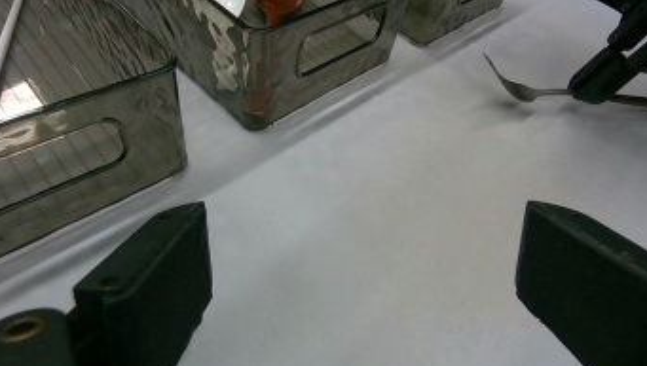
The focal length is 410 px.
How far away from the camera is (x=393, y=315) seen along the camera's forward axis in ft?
0.70

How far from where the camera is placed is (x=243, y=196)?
0.25m

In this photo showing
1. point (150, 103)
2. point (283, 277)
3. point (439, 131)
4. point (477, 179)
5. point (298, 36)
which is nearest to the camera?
point (150, 103)

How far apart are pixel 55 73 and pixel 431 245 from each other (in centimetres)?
27.1

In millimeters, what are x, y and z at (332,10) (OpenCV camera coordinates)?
(6, -102, 246)

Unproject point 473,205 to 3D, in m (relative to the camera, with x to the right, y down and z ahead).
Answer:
(0.099, 0.015, 0.268)

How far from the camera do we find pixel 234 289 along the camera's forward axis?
0.21 meters

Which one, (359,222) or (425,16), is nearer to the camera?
(359,222)

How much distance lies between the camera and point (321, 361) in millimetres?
195

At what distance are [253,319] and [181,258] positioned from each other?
13.2 centimetres

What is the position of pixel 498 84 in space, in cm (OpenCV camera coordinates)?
(15.1, -8.5, 35.5)

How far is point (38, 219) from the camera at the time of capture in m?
0.20

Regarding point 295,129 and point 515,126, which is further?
point 515,126

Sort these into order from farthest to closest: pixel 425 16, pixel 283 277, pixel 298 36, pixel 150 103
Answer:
pixel 425 16 → pixel 298 36 → pixel 283 277 → pixel 150 103

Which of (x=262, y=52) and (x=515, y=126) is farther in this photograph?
(x=515, y=126)

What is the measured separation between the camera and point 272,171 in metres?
0.26

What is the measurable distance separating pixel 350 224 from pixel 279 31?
115 millimetres

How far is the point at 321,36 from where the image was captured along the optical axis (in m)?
0.35

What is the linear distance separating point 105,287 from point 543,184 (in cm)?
29.5

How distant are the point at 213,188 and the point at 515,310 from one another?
187 millimetres

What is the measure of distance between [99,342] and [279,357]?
0.464ft

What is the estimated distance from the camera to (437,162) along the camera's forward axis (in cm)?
28.7

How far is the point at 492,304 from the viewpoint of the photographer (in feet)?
0.74
